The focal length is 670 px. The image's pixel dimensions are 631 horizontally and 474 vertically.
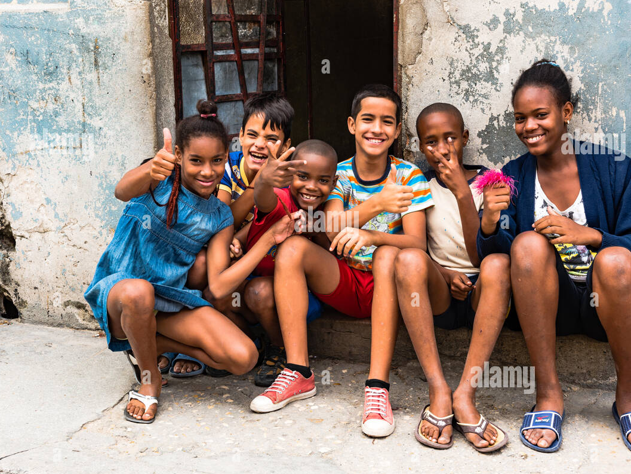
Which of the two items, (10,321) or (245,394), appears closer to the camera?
(245,394)

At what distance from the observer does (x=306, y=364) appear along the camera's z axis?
107 inches

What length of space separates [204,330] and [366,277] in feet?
2.30

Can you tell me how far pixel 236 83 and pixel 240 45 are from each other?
19 cm

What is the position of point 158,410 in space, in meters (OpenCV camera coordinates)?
(-0.62, 0.69, 2.66)

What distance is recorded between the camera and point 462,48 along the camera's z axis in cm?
292

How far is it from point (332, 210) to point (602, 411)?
1305 millimetres

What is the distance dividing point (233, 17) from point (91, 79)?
78cm

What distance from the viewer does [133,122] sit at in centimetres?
339

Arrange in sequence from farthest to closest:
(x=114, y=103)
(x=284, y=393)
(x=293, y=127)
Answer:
1. (x=293, y=127)
2. (x=114, y=103)
3. (x=284, y=393)

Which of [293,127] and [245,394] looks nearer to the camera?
[245,394]

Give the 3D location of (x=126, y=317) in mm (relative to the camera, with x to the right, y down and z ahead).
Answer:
(-718, 306, 2550)

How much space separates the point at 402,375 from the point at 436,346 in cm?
37

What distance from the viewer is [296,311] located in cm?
266

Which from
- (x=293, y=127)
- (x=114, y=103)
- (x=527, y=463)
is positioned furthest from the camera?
(x=293, y=127)

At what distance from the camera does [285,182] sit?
258 cm

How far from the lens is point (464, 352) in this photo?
2939mm

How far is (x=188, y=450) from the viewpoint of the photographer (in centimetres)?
234

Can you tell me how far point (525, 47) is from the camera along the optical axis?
2799 mm

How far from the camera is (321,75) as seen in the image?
23.7 ft

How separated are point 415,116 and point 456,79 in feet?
0.80

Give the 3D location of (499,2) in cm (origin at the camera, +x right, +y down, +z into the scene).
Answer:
(78, -99, 282)

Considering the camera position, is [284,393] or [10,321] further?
[10,321]
